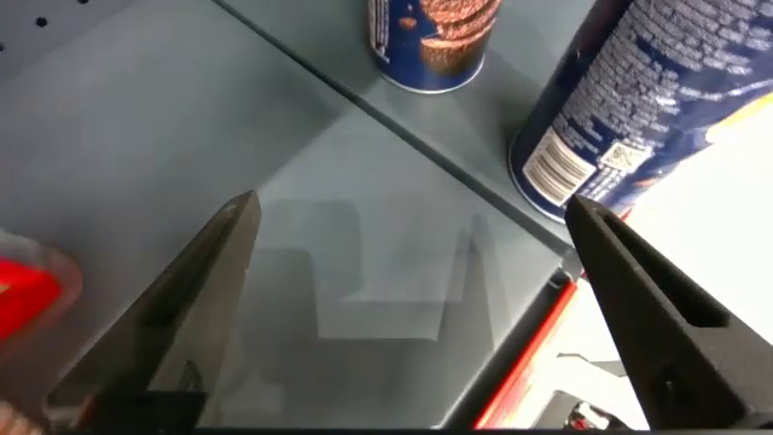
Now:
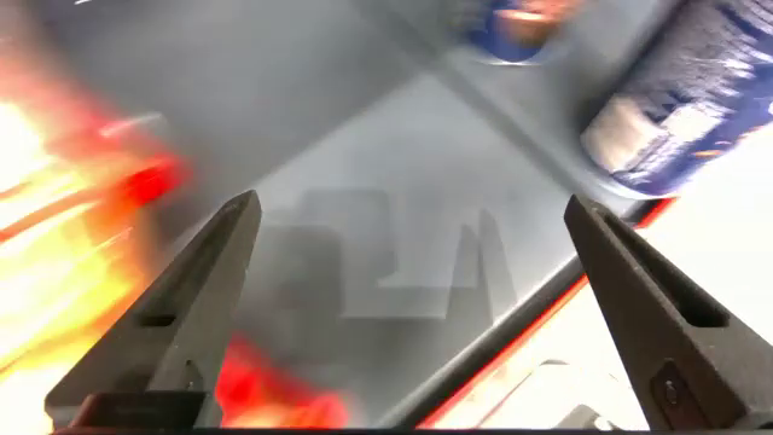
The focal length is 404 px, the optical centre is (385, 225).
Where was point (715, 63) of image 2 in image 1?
[643, 100]
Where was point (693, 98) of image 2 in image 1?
[625, 134]
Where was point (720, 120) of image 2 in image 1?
[651, 154]
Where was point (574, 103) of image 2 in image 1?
[505, 129]
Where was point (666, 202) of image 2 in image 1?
hidden
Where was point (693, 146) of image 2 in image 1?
[630, 178]
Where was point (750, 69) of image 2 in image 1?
[676, 105]
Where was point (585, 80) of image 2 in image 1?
[513, 103]
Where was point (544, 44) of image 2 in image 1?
[467, 70]
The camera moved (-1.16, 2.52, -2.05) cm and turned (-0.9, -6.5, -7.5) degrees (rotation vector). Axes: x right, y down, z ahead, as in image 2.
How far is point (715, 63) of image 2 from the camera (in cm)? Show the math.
In image 1: (643, 100)
Lens distortion: small
Without the rotation = (643, 100) rotated by (0.9, 6.5, 7.5) degrees = (731, 123)
Disparity in y = 123 - 63 = 60 px
Pixels from centre = 123 - 225 = -102 px
Depth = (focal length * move down - pixels from centre * move ahead) / disparity = (404 * 2.52 - (-102) * (-2.05)) / 60 = (1018.08 - 209.1) / 60 = 808.98 / 60 = 13.5 cm
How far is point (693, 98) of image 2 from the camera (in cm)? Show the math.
In image 1: (625, 134)
Lens distortion: small
Without the rotation = (625, 134) rotated by (0.9, 6.5, 7.5) degrees = (704, 158)
Disparity in y = 158 - 98 = 60 px
Pixels from centre = 158 - 225 = -67 px
Depth = (focal length * move down - pixels from centre * move ahead) / disparity = (404 * 2.52 - (-67) * (-2.05)) / 60 = (1018.08 - 137.35) / 60 = 880.73 / 60 = 14.7 cm
